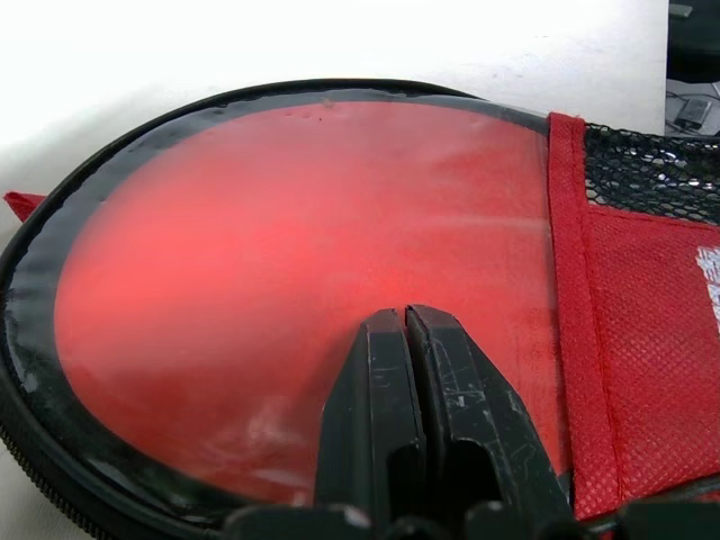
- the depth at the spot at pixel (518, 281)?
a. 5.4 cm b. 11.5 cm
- b
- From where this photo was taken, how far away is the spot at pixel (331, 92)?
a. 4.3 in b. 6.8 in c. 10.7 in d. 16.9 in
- b
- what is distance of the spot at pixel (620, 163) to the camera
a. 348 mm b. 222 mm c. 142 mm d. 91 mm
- c
